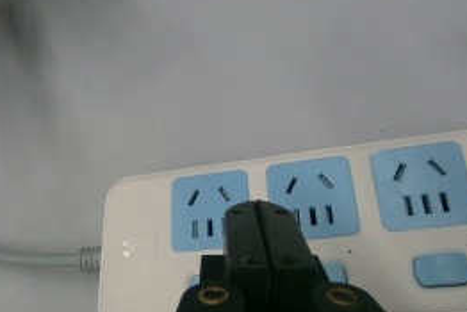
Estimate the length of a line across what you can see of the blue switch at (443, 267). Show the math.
Physical span ≈ 1.1 cm
Endpoints: (443, 254), (443, 286)
Span in pixels = 286 - 254 = 32 px
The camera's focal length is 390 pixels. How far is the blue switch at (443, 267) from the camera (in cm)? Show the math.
Depth = focal length × physical span / span in pixels = 390 × 1.1 / 32 = 13.4 cm
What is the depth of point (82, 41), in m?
0.268
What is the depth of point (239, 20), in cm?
24.0
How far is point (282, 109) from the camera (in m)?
0.209
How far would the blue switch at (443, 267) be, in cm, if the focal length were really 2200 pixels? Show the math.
Depth = focal length × physical span / span in pixels = 2200 × 1.1 / 32 = 75.6 cm
